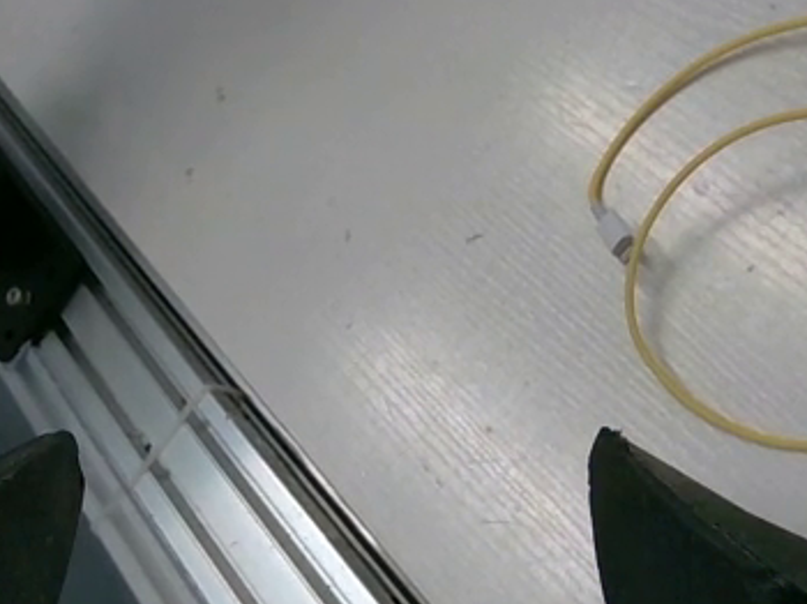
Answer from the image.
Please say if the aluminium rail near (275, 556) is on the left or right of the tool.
Left
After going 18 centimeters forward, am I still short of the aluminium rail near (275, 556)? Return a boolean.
False
